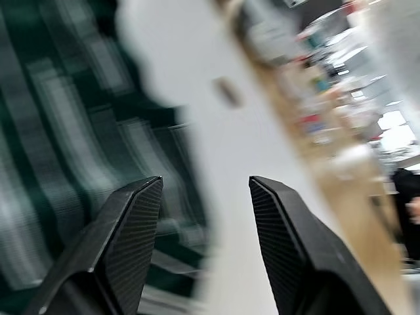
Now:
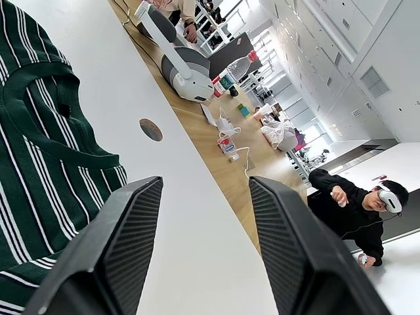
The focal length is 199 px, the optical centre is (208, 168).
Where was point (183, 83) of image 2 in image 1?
[263, 37]
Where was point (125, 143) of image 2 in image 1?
[197, 106]
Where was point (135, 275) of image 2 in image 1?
on the gripper
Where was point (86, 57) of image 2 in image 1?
out of view
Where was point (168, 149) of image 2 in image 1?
[246, 121]
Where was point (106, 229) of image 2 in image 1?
on the gripper
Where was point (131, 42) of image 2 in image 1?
out of view
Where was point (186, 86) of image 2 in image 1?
[266, 42]
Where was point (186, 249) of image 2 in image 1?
hidden
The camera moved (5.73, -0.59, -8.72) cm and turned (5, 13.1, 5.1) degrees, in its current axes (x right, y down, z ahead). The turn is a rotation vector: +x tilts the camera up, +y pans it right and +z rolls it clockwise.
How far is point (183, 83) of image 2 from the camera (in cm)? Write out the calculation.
Same point in image 1: (263, 37)
Lens distortion: small
Without the rotation = (263, 37) rotated by (-5, -13.1, -5.1) degrees = (205, 62)
Disparity in x = 205 − 183 = 22 px
Pixels from centre = 205 − 208 = -3 px
Depth = (focal length × move right − pixels from centre × move ahead) / disparity = (199 × 5.73 − (-3) × (-8.72)) / 22 = (1140.27 − 26.16) / 22 = 1114.11 / 22 = 50.6 cm
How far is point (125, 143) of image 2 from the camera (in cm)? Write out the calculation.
Same point in image 1: (197, 106)
Lens distortion: small
Without the rotation = (197, 106) rotated by (-5, -13.1, -5.1) degrees = (146, 126)
Disparity in x = 146 − 125 = 21 px
Pixels from centre = 146 − 208 = -62 px
Depth = (focal length × move right − pixels from centre × move ahead) / disparity = (199 × 5.73 − (-62) × (-8.72)) / 21 = (1140.27 − 540.64) / 21 = 599.63 / 21 = 28.6 cm
